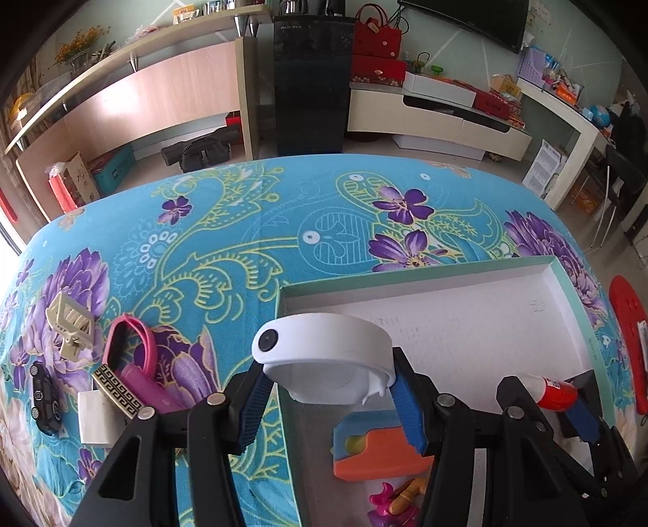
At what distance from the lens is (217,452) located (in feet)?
0.167

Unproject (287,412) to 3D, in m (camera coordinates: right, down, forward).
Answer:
(-0.022, 0.069, 0.122)

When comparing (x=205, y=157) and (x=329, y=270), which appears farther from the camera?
(x=205, y=157)

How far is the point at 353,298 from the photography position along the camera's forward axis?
17.4 cm

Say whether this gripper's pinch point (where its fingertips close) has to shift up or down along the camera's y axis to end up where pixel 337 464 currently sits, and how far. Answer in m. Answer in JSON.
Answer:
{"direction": "down", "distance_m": 0.057}

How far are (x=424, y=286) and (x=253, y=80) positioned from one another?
3.384 ft

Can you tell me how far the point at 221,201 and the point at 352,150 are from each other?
3.587ft

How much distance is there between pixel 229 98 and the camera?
876 millimetres

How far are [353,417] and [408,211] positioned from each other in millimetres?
198

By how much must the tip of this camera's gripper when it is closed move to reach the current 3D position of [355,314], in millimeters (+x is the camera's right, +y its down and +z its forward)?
(19, -14, 44)

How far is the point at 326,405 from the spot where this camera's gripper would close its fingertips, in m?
0.040

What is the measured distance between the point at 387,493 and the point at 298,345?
10.1 cm

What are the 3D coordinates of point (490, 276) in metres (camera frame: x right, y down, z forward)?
(0.143, -0.009, 0.188)

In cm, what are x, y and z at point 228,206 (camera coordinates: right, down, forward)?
(-10.0, -7.9, 22.4)

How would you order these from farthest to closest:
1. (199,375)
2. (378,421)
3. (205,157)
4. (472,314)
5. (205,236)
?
(205,157)
(205,236)
(472,314)
(199,375)
(378,421)

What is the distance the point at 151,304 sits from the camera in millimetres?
169

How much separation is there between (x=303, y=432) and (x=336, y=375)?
5.5 centimetres

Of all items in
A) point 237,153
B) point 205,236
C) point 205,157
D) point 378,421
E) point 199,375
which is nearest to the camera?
point 378,421

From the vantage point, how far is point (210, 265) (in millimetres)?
191

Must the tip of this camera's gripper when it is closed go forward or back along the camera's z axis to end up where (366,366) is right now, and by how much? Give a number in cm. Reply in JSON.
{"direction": "back", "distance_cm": 4.6}

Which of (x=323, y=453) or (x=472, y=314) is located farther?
(x=472, y=314)

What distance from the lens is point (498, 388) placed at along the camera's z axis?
115 millimetres

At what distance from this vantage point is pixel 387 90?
2.888ft

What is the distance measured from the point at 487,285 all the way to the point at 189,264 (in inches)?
10.33

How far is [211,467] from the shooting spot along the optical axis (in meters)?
0.045

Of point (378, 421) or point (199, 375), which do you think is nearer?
point (378, 421)

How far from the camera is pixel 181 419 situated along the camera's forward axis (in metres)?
0.066
